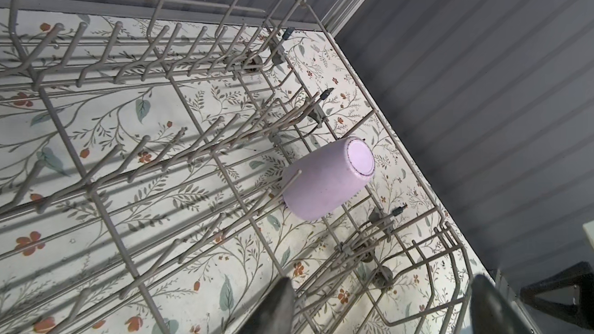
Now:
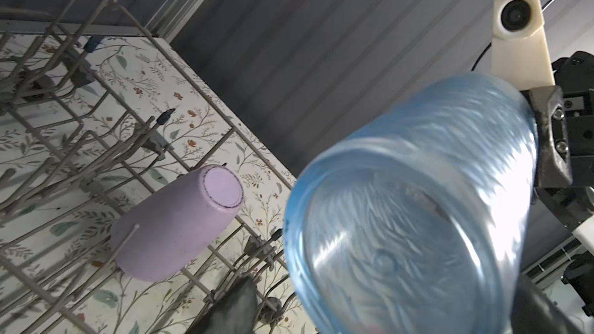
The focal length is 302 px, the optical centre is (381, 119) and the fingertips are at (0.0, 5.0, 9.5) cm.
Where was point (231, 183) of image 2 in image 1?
[367, 155]
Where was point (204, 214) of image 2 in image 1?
[344, 176]
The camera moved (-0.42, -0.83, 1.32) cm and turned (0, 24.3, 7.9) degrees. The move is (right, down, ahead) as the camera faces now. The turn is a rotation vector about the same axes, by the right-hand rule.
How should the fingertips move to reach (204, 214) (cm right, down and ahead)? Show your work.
Match in image 1: (344, 176)
Lens distortion: small, but non-square pixels can throw off triangulation
Depth: about 27.9 cm
Right of the camera: about -16.4 cm
Down from the camera: about 8.3 cm
Offset = (right, down, depth) - fingertips = (-16.4, 8.3, 27.9) - (0.0, 5.0, 9.5) = (-16.4, 3.3, 18.4) cm
Would closing now pinch that exact spot? no
